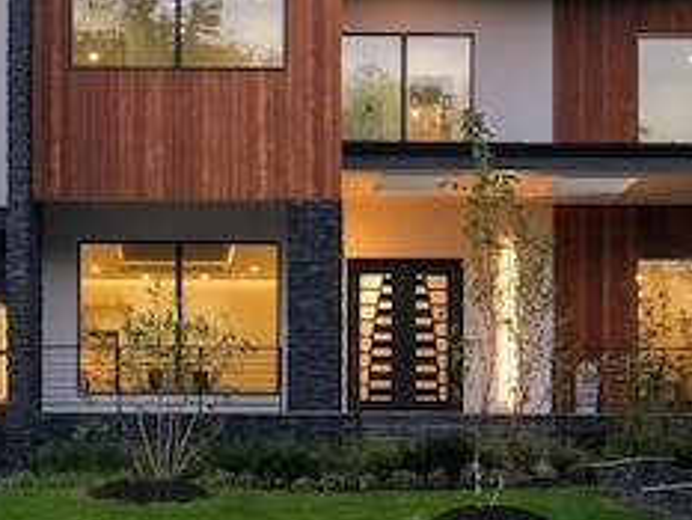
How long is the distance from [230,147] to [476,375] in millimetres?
5349

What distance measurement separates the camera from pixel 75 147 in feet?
61.2

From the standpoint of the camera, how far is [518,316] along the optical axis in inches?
612

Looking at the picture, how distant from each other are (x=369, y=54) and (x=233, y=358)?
4773 millimetres

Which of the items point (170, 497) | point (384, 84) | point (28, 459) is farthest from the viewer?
point (384, 84)

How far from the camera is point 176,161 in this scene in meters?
18.8

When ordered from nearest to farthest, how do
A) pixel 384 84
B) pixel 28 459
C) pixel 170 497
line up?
pixel 170 497
pixel 28 459
pixel 384 84

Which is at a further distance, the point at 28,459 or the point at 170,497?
the point at 28,459

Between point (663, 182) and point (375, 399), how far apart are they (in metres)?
5.19

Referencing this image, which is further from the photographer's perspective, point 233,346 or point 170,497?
point 233,346

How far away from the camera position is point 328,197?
62.3ft

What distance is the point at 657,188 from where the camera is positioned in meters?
21.2

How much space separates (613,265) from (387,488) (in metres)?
7.35

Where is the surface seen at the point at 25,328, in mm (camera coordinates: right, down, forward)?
(-3885, 830, 18347)

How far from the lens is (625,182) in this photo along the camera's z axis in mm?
20508

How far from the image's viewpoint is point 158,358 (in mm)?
18975

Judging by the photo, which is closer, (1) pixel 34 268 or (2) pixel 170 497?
(2) pixel 170 497

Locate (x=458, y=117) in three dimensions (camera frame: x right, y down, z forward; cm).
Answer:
(158, -202, 2169)

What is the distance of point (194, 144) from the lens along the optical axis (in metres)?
18.8

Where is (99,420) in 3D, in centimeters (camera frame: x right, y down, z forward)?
(-290, 188, 1795)

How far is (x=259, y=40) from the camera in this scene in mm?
18907

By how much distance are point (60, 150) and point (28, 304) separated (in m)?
1.94

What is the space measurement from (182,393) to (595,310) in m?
6.66
